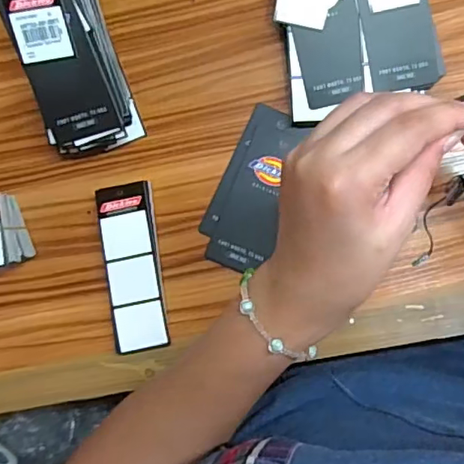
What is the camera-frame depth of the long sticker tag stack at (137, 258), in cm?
38.3
